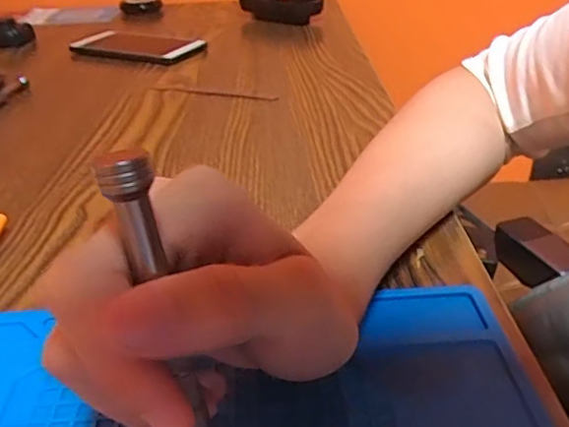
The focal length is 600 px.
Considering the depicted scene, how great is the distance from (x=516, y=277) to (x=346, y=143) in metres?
0.45

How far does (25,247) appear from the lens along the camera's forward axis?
1.016ft

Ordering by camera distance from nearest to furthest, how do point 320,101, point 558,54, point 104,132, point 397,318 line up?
point 397,318 < point 558,54 < point 104,132 < point 320,101

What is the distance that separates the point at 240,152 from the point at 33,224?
0.14 metres

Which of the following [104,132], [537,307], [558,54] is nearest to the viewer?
[558,54]

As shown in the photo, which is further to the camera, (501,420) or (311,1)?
(311,1)

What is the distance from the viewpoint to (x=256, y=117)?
464mm

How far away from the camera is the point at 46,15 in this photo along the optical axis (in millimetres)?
810

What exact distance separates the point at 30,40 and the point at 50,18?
0.14m

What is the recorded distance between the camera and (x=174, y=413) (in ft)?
0.43

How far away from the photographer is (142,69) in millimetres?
598

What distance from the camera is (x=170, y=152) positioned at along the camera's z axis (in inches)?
16.21

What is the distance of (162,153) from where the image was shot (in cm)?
41.1

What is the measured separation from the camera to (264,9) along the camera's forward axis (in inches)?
30.40

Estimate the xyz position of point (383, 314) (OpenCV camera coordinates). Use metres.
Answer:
(0.041, 0.042, 0.250)

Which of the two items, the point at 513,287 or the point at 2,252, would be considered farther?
the point at 513,287

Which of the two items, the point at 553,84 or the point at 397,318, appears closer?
the point at 397,318

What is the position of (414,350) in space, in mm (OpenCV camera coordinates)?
(50, 53, 230)

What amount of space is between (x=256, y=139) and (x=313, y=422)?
0.26m

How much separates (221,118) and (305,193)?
13.9cm

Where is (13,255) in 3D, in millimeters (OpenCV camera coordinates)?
(-138, 21, 305)

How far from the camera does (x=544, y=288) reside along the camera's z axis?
550 millimetres

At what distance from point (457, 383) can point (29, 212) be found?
0.25 metres
